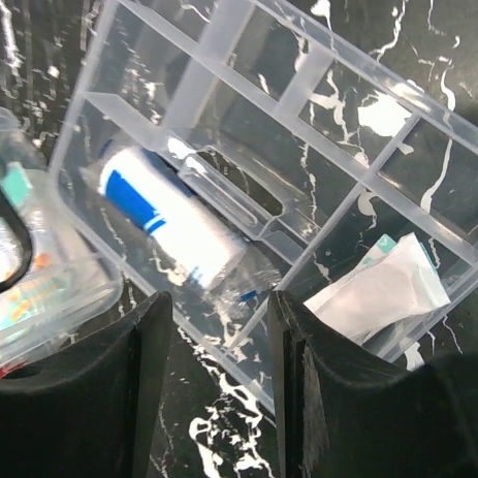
Input: Is the gripper's aim off the dark handle at column 9, row 217 by no more than 5 centimetres? Return a boolean.
Output: false
Input: What is the projected distance from the fingertips to the dark handle at column 9, row 217 along the approach direction in cm? Write numbers in words.
Output: five centimetres
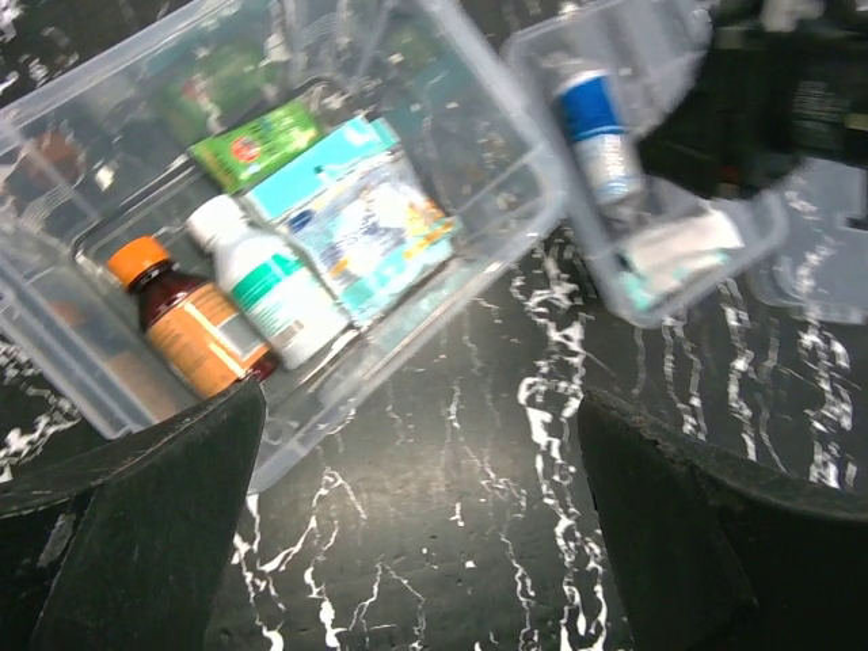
Input: What is the projected distance from the fingertips to the lid at column 133, row 258 along the approach direction in cm? Write numbers in words.
Output: twelve centimetres
